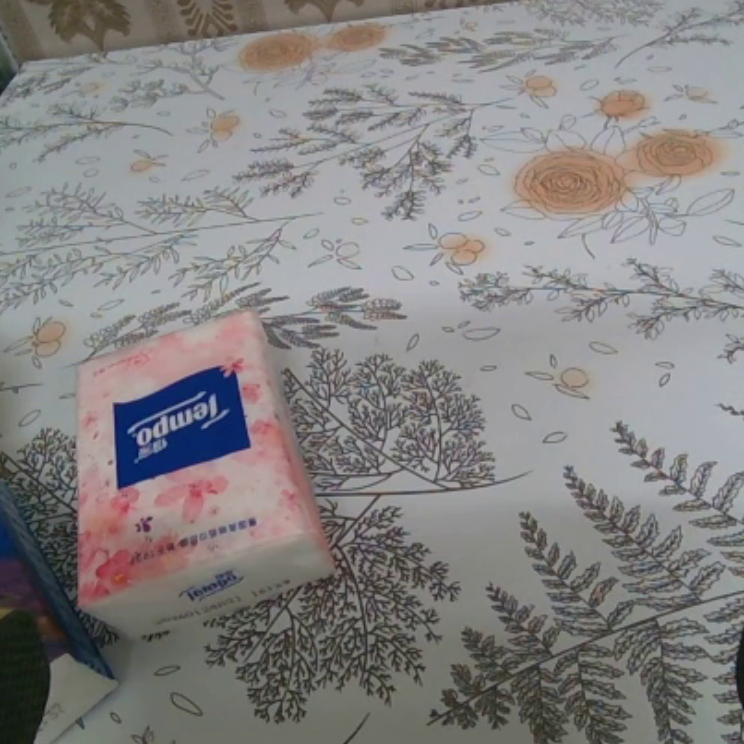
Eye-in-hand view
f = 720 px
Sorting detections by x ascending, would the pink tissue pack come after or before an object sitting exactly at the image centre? Before.
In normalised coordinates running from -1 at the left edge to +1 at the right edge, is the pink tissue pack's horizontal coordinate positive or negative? Negative.
